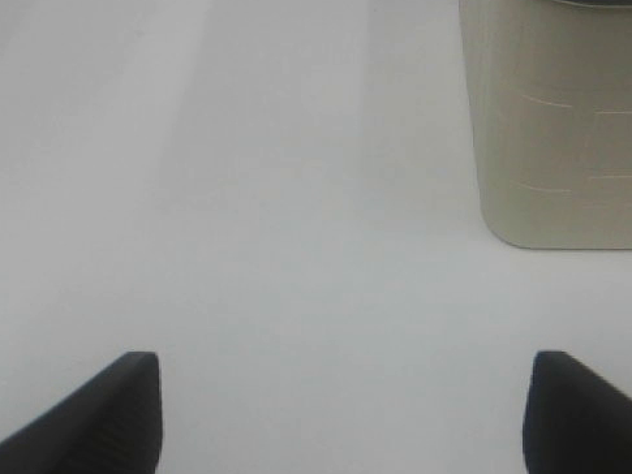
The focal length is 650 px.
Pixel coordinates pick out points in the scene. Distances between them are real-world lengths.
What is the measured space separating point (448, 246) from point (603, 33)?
193mm

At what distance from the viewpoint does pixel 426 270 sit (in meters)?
0.44

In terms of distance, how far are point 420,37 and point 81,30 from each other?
331 millimetres

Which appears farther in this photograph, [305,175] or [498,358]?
[305,175]

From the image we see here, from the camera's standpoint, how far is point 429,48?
23.57 inches

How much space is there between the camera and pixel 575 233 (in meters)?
0.42

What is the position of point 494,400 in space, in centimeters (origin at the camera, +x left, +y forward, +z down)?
(-10.5, 38.0, 9.6)

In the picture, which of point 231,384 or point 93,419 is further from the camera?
point 231,384

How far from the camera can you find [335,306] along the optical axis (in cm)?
43.1

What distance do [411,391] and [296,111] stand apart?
0.27 m

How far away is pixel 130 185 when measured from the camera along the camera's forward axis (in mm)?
515

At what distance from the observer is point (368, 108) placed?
0.55 meters

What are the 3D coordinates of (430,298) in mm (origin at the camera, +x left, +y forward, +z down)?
(-76, 429, 41)

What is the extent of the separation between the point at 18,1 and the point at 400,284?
525 mm

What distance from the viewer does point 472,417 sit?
0.38 metres

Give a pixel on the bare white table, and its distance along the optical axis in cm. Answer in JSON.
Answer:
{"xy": [253, 173], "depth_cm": 51.3}

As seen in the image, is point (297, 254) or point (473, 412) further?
point (297, 254)

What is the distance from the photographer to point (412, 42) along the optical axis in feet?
1.99
